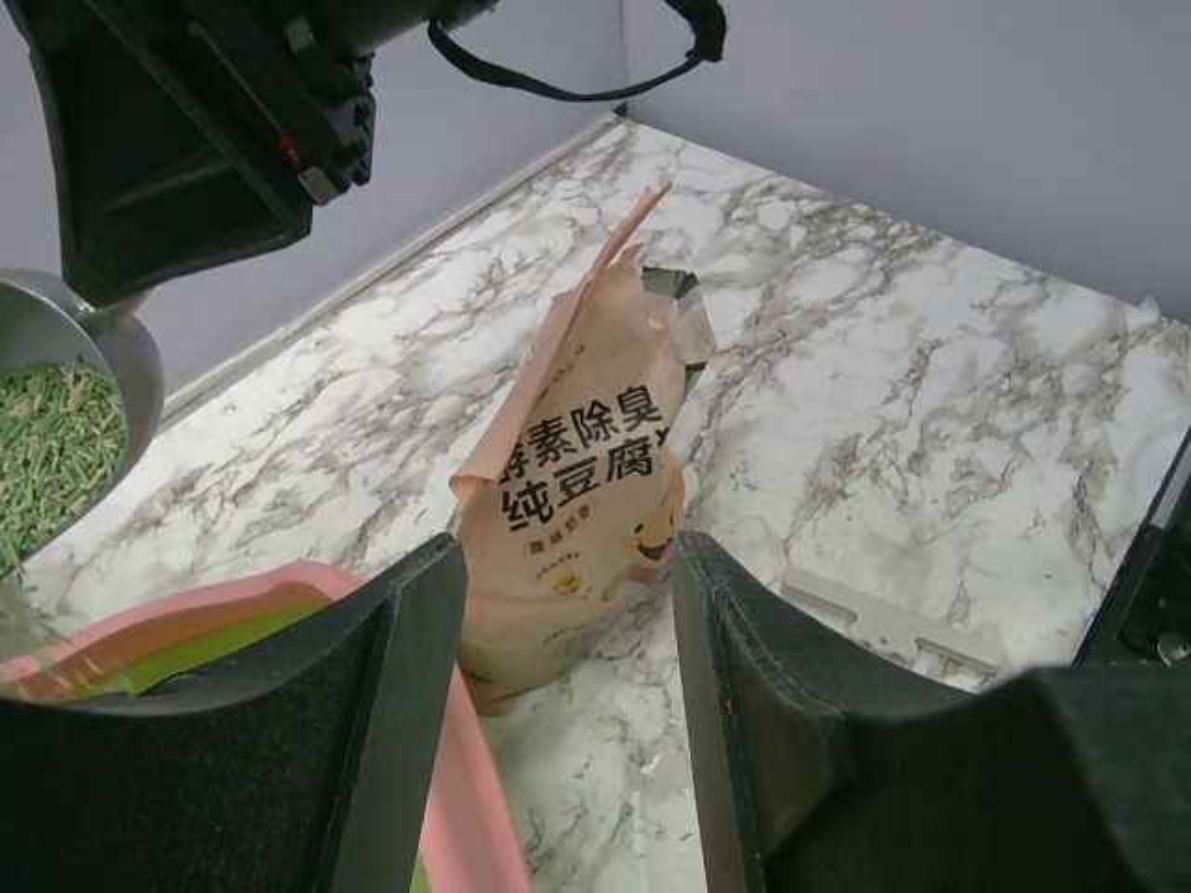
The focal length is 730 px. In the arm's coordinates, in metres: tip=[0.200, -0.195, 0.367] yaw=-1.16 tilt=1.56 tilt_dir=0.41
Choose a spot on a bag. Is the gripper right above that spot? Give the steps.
Bag: at (568, 488)
Spot straight below the gripper: (630, 875)
Error right in the image: about -0.022 m
Error up in the image: about 0.156 m
Image right, in the arm's axes = (cos(yaw), sin(yaw)) = (cos(-1.16), sin(-1.16)) = (0.399, -0.917)
Image up, in the arm's axes = (-sin(yaw), cos(yaw)) = (0.917, 0.399)
Move = error right * image right + error up * image up = -0.022 * (0.399, -0.917) + 0.156 * (0.917, 0.399) = (0.134, 0.082) m
New position = tip + move = (0.200, -0.195) + (0.134, 0.082) = (0.334, -0.113) m
Distance to move = sqrt(0.134^2 + 0.082^2) = 0.157 m
Lined up (within 0.02 m)? 0.157 >= 0.02, so no
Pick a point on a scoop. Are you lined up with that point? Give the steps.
Scoop: at (47, 324)
Spot straight below the gripper: (630, 875)
Error right in the image: about -0.173 m
Error up in the image: about 0.104 m
Image right, in the arm's axes = (cos(yaw), sin(yaw)) = (cos(-1.16), sin(-1.16)) = (0.399, -0.917)
Image up, in the arm's axes = (-sin(yaw), cos(yaw)) = (0.917, 0.399)
Move = error right * image right + error up * image up = -0.173 * (0.399, -0.917) + 0.104 * (0.917, 0.399) = (0.026, 0.200) m
New position = tip + move = (0.200, -0.195) + (0.026, 0.200) = (0.226, 0.005) m
Distance to move = sqrt(0.026^2 + 0.200^2) = 0.202 m
Lined up (within 0.02 m)? 0.202 >= 0.02, so no
